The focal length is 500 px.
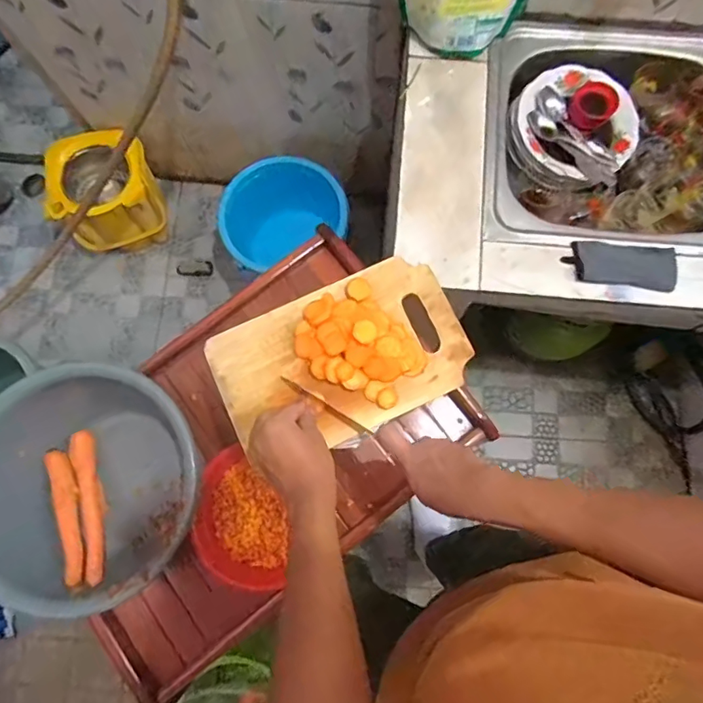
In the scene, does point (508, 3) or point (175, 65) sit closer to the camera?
point (508, 3)

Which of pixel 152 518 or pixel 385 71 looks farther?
pixel 385 71

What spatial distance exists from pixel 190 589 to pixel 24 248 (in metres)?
1.212

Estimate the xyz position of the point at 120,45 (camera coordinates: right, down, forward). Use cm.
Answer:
(-46.4, -61.4, 100.8)

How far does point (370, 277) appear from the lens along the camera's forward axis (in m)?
0.623

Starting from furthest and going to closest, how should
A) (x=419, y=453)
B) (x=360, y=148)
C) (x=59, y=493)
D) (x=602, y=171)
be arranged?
(x=360, y=148)
(x=602, y=171)
(x=59, y=493)
(x=419, y=453)

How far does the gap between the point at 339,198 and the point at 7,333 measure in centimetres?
99.0

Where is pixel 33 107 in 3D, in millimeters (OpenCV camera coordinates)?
(-1020, -783, 1610)

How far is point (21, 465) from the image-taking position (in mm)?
683

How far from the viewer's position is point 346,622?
39.7 centimetres

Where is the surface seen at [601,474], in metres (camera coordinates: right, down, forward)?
(0.689, 0.340, 1.386)

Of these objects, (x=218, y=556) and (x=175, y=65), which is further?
(x=175, y=65)

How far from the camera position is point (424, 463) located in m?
0.499

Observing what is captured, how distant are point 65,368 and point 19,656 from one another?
108.1 centimetres

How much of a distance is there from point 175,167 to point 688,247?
124.6cm

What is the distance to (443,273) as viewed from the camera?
0.770m

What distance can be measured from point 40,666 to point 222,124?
147.1cm

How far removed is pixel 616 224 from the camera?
847 mm

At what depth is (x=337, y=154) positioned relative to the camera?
4.540 feet

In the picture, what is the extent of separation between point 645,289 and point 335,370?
49.3 cm

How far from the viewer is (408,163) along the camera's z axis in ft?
2.534

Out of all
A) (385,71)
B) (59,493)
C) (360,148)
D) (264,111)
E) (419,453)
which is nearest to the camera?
(419,453)

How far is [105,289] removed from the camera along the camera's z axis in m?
1.463
